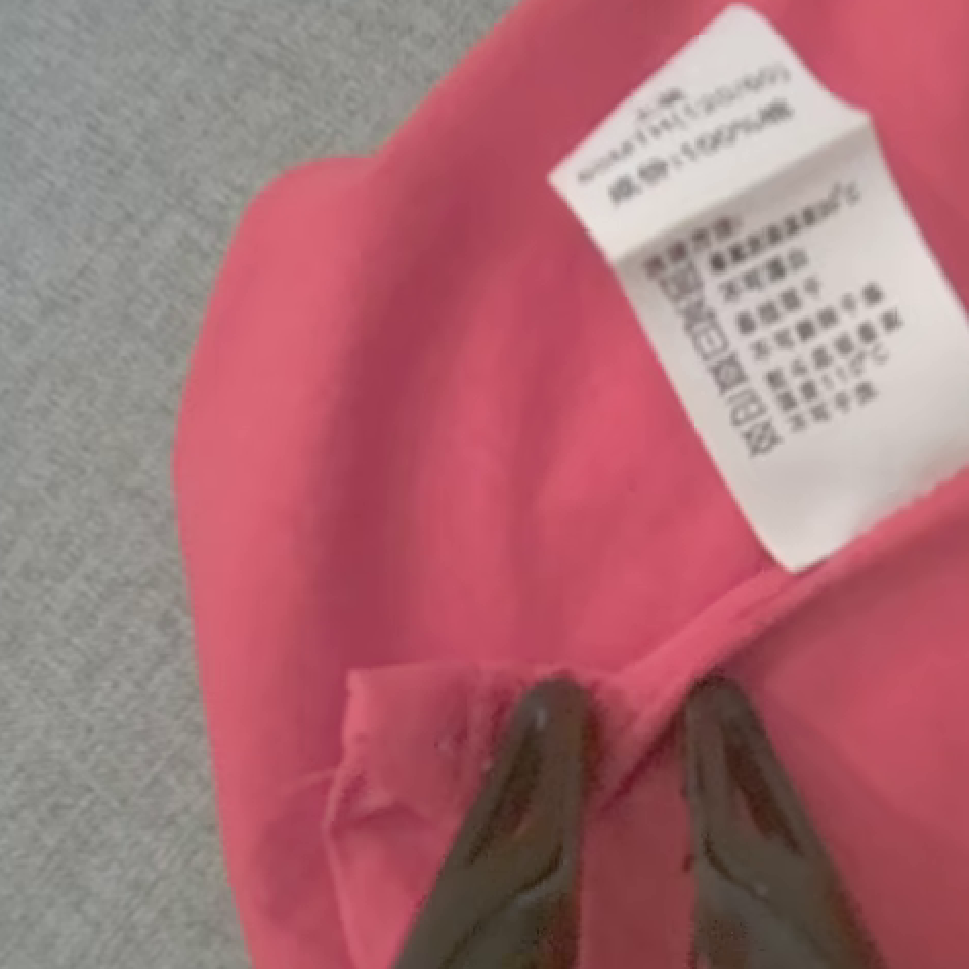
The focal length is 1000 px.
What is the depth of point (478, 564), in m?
0.105
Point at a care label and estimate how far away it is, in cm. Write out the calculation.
Location: (785, 302)
Edge pixels: (654, 354), (907, 210)
Span in the image = √((907 − 654)² + (354 − 210)²) = 291 px
True span ≈ 2.7 cm
Depth = focal length × true span / span in the image = 1000 × 2.7 / 291 = 9.3 cm
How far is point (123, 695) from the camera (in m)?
0.122
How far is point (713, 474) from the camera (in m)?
0.105
